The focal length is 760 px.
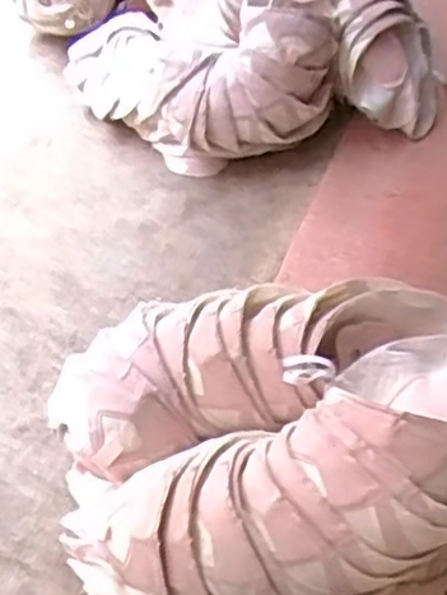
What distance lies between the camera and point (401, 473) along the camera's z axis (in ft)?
2.222

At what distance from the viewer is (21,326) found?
4.011ft

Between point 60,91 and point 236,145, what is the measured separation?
1.632 feet

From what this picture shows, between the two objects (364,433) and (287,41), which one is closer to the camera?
(364,433)

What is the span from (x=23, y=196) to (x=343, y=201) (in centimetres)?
59.6

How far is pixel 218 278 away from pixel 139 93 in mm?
393

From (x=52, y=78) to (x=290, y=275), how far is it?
0.819m

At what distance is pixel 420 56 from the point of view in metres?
1.462

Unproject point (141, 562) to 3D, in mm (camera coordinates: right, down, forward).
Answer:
(-73, 238, 699)

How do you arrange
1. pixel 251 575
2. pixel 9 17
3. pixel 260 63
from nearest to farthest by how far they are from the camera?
pixel 251 575, pixel 260 63, pixel 9 17

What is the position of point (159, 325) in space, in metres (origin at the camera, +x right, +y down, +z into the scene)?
(-0.069, 0.030, 0.828)

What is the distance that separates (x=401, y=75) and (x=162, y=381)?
34.38 inches

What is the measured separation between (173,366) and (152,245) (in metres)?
0.556

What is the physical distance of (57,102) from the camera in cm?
162.9

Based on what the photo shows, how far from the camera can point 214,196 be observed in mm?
1391

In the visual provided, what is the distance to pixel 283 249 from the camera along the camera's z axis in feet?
4.205

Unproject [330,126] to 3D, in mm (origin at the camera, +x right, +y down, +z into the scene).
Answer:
(206, -329, 1446)

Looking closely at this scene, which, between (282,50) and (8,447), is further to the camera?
(282,50)

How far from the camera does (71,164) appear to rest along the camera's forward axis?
1.480 m

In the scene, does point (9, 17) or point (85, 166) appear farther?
point (9, 17)

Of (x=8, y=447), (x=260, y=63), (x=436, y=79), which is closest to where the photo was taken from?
(x=8, y=447)

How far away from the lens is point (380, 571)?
685 mm

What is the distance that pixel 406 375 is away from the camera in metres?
0.829
